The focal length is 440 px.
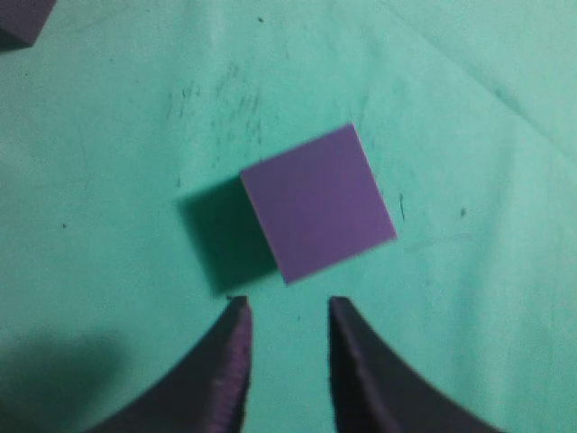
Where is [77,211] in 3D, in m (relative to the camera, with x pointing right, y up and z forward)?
(-0.120, -0.006, 0.251)

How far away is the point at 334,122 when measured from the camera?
0.263 m

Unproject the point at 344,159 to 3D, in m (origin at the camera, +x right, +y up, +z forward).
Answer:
(0.026, 0.020, 0.210)

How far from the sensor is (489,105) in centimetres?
27.5

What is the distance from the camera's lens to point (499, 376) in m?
0.282

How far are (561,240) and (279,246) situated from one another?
7.44 inches

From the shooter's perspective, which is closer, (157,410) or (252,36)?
(157,410)

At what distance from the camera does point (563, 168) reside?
0.915 feet

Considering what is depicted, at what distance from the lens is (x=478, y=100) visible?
274 millimetres

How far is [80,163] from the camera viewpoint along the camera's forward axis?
0.251 m

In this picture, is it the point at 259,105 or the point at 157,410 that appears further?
the point at 259,105

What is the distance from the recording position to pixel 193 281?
256mm

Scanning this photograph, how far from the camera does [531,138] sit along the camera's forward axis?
27.7cm

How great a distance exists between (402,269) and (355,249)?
0.076 metres

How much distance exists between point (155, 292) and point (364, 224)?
12.8 cm

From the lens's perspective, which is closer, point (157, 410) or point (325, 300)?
point (157, 410)

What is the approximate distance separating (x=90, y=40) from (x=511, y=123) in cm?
25.3

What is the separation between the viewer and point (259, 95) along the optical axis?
0.256m

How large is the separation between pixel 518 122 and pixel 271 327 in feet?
0.646

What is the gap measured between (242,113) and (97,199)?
0.095 m

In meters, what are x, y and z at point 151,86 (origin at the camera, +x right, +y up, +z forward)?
(-0.078, 0.064, 0.249)
